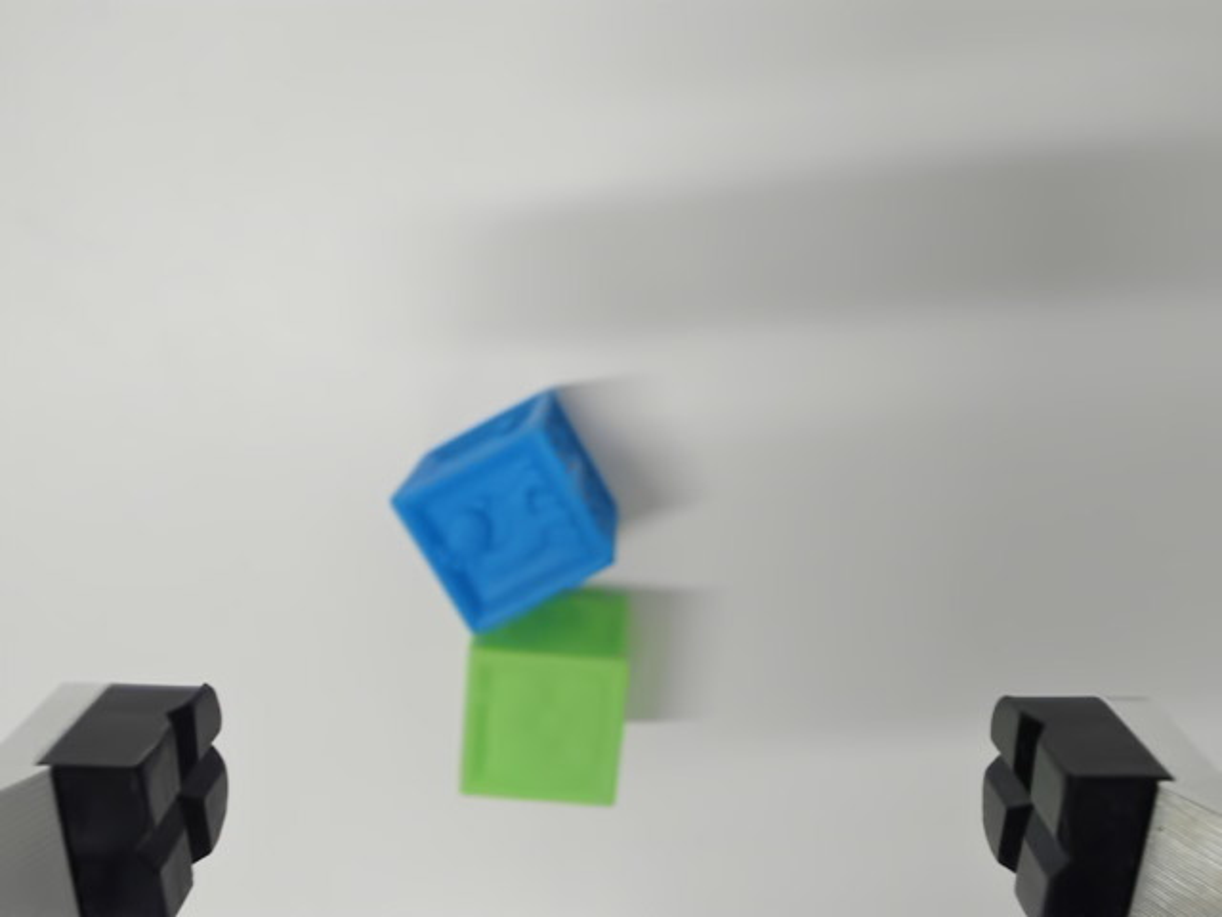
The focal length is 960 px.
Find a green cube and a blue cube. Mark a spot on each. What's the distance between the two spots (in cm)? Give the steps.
Green cube: at (548, 673), depth ≈ 31.7 cm
Blue cube: at (506, 507), depth ≈ 30.6 cm
Offset across the image ≈ 5.6 cm
Depth offset = 31.7 - 30.6 = 1.1 cm
Straight-line distance = sqrt(offset across the image^2 + depth offset^2) = sqrt(5.6^2 + 1.1^2) = 5.7 cm
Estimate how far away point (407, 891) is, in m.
0.40
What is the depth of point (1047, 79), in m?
0.32
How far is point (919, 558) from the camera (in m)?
0.36
